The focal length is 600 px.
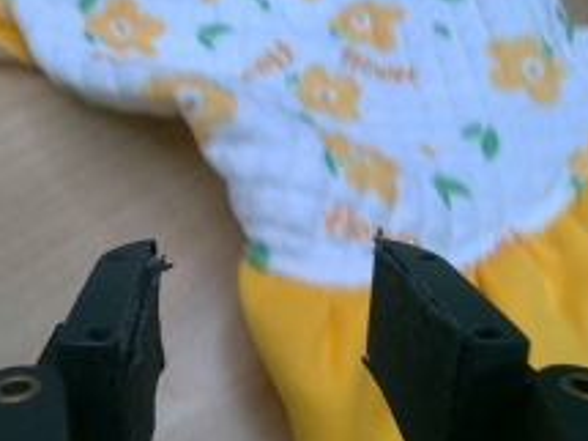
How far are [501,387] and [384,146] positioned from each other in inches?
5.50

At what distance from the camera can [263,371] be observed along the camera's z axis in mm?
163

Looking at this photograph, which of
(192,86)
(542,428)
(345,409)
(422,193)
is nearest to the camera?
(542,428)

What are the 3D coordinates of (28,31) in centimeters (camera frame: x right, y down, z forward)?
(-9.2, -6.6, 19.7)

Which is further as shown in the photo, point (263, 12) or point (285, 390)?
point (263, 12)

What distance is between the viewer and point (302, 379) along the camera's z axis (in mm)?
145

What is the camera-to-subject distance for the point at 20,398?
0.06 metres

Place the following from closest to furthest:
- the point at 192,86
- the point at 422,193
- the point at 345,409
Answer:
the point at 345,409, the point at 192,86, the point at 422,193

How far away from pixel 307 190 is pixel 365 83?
0.250 feet

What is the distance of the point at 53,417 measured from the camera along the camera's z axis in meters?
0.06

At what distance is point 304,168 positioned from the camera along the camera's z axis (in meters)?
0.17

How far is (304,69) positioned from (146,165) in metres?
0.07

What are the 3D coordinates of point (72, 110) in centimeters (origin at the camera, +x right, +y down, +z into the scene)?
(-7.8, -3.9, 20.2)

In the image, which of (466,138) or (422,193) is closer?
(422,193)

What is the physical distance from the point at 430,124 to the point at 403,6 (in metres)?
0.06

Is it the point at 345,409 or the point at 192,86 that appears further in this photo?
the point at 192,86

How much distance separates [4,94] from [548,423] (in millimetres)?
197

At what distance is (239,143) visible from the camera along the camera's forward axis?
16.5 cm

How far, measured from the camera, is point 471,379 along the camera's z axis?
75mm

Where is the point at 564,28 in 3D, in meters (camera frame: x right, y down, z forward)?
(0.104, -0.075, 0.255)

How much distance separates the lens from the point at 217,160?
6.49 inches

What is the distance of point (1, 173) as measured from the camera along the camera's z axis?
0.594 feet

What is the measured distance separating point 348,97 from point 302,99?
0.059 feet
